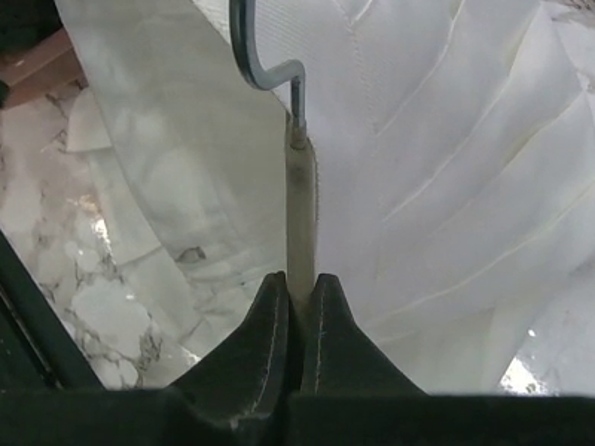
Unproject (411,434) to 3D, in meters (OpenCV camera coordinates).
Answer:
(0.006, 0.012, 0.033)

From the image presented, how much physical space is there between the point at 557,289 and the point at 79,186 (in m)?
0.31

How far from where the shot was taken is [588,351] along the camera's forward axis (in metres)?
0.33

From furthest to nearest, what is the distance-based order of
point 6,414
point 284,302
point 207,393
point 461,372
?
point 461,372, point 284,302, point 207,393, point 6,414

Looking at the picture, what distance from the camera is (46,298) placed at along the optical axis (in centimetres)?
38.5

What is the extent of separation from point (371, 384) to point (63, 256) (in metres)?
0.35

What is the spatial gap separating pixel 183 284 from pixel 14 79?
150 millimetres

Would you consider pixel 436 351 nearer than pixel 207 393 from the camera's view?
No

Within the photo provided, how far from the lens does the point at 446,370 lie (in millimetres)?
332

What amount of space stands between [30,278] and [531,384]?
320mm

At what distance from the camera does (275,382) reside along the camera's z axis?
0.08 m

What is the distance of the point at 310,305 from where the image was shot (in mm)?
120

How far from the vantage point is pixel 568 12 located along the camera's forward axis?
369 mm

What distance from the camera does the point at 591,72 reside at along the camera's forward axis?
0.36 metres

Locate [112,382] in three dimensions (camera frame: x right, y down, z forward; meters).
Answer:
(-0.113, 0.098, 0.366)

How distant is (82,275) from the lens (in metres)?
0.38

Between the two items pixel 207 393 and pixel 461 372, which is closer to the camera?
pixel 207 393
